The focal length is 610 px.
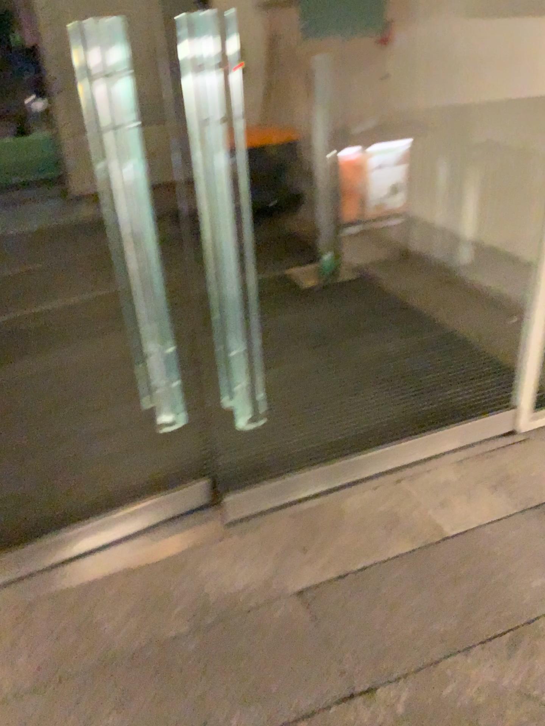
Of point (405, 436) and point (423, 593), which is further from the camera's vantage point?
point (405, 436)

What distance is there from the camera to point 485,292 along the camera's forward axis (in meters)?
3.63

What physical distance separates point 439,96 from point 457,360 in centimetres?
163

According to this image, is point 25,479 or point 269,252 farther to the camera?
point 269,252

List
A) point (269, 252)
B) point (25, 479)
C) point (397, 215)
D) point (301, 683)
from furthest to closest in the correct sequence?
point (269, 252), point (397, 215), point (25, 479), point (301, 683)

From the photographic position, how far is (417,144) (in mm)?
3895

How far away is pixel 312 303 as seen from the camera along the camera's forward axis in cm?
385

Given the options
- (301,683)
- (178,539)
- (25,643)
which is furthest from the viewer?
(178,539)

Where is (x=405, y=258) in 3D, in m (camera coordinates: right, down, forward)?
(0.98, -0.71, 4.43)

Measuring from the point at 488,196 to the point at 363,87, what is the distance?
4.82ft

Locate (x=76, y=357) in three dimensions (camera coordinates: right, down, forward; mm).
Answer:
(-1086, 13, 3391)

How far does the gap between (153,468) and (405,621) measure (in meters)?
1.16

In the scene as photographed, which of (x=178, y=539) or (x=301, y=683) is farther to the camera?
(x=178, y=539)

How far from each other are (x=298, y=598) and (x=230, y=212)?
1144mm

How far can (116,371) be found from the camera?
3.21 meters

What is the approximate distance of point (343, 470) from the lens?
88.1 inches

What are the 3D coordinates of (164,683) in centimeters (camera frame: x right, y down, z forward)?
(-28, 86, 160)

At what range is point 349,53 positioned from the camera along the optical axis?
14.2ft

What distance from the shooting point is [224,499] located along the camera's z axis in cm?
216

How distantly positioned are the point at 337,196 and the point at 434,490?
126 inches

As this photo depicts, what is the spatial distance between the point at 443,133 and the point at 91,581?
10.2ft

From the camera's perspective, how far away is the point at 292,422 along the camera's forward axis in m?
2.68

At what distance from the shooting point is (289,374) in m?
3.05
